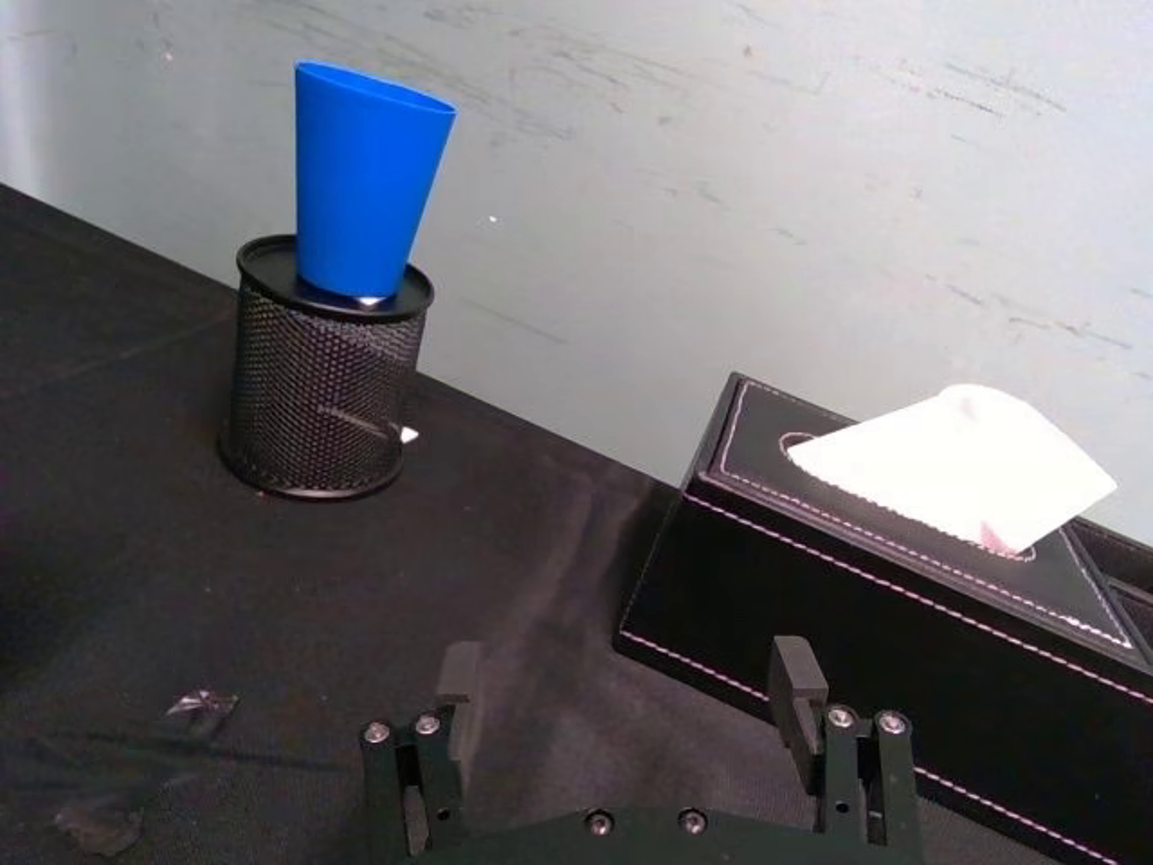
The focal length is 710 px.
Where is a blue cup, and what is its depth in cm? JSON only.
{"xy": [370, 134], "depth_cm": 26.2}
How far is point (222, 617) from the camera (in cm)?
25.9
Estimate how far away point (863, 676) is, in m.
0.27
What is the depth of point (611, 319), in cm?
69.2
